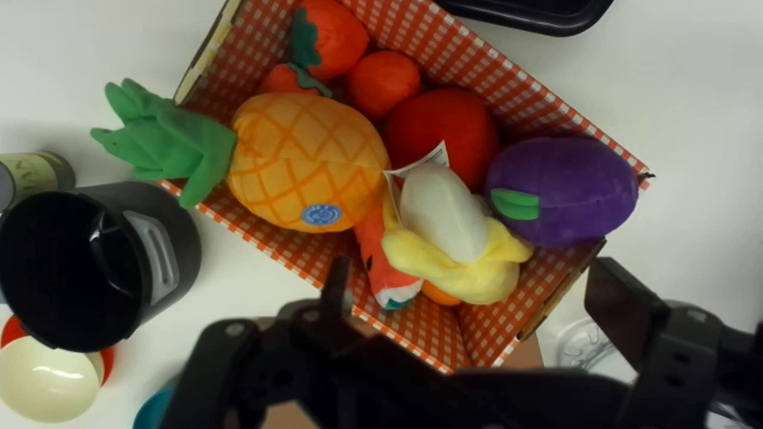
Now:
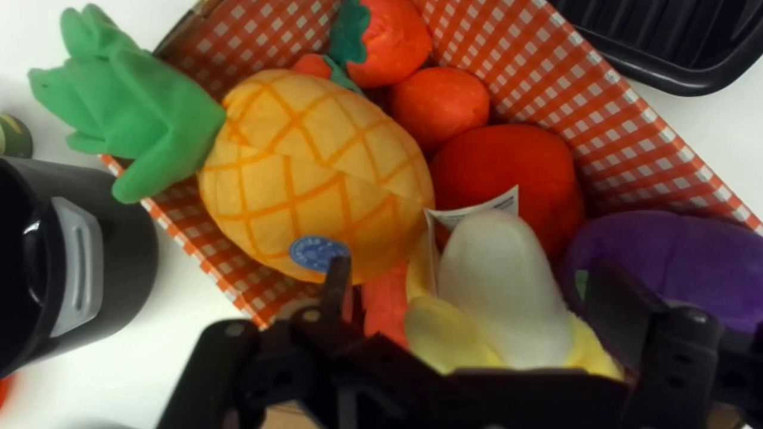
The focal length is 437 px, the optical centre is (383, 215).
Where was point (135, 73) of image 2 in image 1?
[176, 125]
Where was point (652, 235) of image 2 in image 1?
[533, 157]
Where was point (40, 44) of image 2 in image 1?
[53, 88]
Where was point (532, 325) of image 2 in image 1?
[459, 232]
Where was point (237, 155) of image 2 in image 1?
[254, 164]
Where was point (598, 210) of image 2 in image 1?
[511, 138]
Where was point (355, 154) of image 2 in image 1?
[330, 147]
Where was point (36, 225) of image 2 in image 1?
[97, 233]
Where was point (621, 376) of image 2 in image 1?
[527, 251]
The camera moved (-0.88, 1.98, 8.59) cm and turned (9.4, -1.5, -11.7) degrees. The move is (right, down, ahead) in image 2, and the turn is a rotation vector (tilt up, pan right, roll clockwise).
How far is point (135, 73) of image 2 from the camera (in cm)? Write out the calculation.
In image 1: (176, 125)
Lens distortion: small
Corrected for the turn = (176, 125) rotated by (-9.4, 1.5, 11.7) degrees = (210, 161)
Parallax in y = 161 − 73 = 88 px
Pixels from centre = 161 − 215 = -54 px
Depth = (focal length × move down − pixels from centre × move ahead) / parallax = (437 × 1.98 − (-54) × 8.59) / 88 = (865.26 − (-463.86)) / 88 = 1329.12 / 88 = 15.1 cm
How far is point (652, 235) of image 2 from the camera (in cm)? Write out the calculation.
In image 1: (533, 157)
Lens distortion: small
Corrected for the turn = (533, 157) rotated by (-9.4, 1.5, 11.7) degrees = (547, 261)
Parallax in x = 547 − 652 = -105 px
Pixels from centre = 547 − 383 = 164 px
Depth = (focal length × move right − pixels from centre × move ahead) / parallax = (437 × (-0.88) − 164 × 8.59) / (-105) = (-384.56 − 1408.76) / (-105) = -1793.32 / (-105) = 17.1 cm
